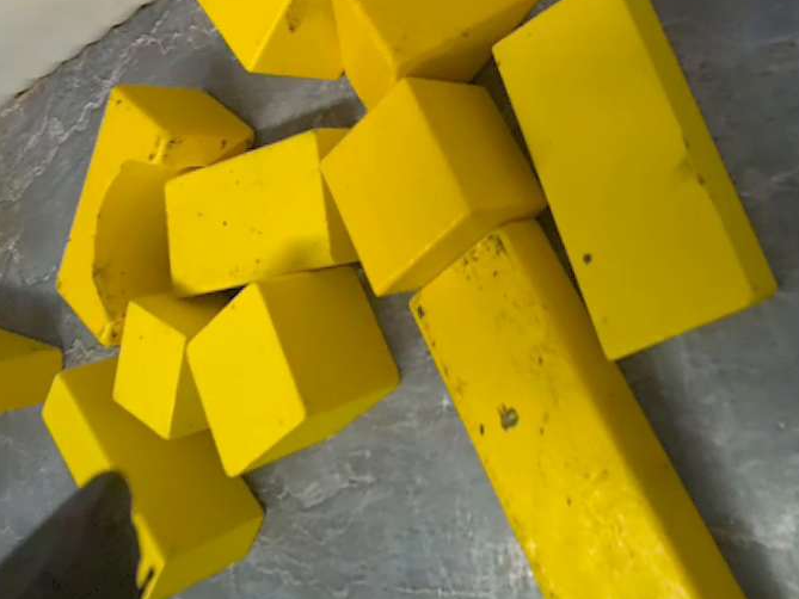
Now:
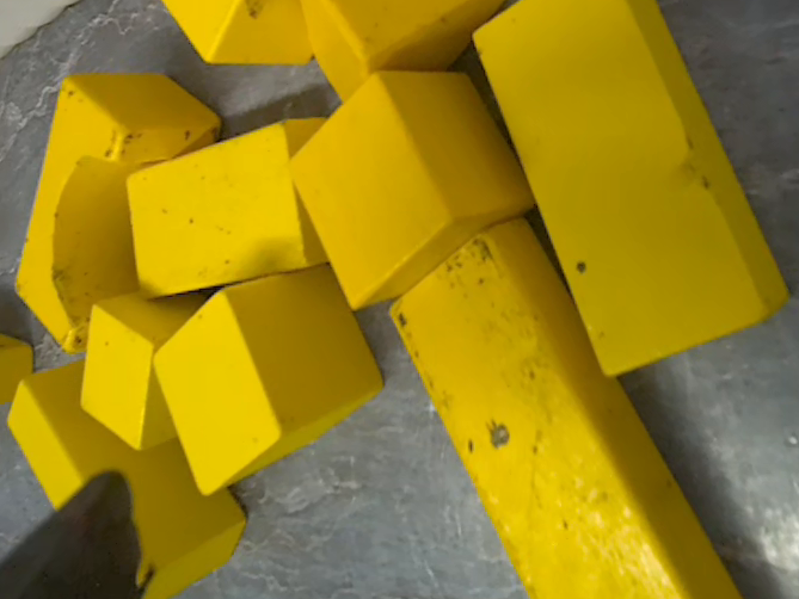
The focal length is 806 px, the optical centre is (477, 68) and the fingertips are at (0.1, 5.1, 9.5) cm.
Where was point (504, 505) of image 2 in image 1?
[512, 484]
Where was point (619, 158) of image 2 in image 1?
[623, 157]
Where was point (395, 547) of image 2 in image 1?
[407, 538]
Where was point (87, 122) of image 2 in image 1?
[133, 128]
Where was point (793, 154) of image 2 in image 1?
[782, 158]
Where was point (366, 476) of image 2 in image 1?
[380, 470]
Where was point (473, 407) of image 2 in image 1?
[485, 392]
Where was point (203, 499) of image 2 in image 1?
[227, 482]
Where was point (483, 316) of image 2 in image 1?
[496, 306]
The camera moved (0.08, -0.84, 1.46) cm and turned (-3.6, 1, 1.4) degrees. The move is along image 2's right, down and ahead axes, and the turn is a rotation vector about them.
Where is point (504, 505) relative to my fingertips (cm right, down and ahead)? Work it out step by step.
Match in image 1: (512, 484)
Lens distortion: small
Without the rotation = (512, 484) rotated by (3.6, -1, -1.4) degrees = (506, 421)
Disparity in y = 421 - 505 = -84 px
Pixels from centre = 421 - 68 = 353 px
Depth = (focal length × move down - pixels from centre × move ahead) / disparity = (806 × (-0.84) - 353 × 1.46) / (-84) = (-677.04 - 515.38) / (-84) = -1192.42 / (-84) = 14.2 cm
Right of the camera ≈ 0.5 cm
Down from the camera ≈ 7.2 cm
From the fingertips = (right, down, depth) - fingertips = (0.5, 7.2, 14.2) - (0.1, 5.1, 9.5) = (0.4, 2.1, 4.7) cm
Is that point where the fingertips would close? no
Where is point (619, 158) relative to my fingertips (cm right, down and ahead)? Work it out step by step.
Match in image 1: (623, 157)
Lens distortion: small
Without the rotation = (623, 157) rotated by (3.6, -1, -1.4) degrees = (609, 102)
Disparity in y = 102 - 158 = -56 px
Pixels from centre = 102 - 68 = 34 px
Depth = (focal length × move down - pixels from centre × move ahead) / disparity = (806 × (-0.84) - 34 × 1.46) / (-56) = (-677.04 - 49.64) / (-56) = -726.68 / (-56) = 13.0 cm
Right of the camera = (x - centre x) × depth / focal length = (619 - 477) × 13.0 / 806 = 2.3 cm
Down from the camera = (y - centre y) × depth / focal length = (158 - 68) × 13.0 / 806 = 1.5 cm
From the fingertips = (right, down, depth) - fingertips = (2.3, 1.5, 13.0) - (0.1, 5.1, 9.5) = (2.2, -3.6, 3.5) cm
Is that point where the fingertips would close? no
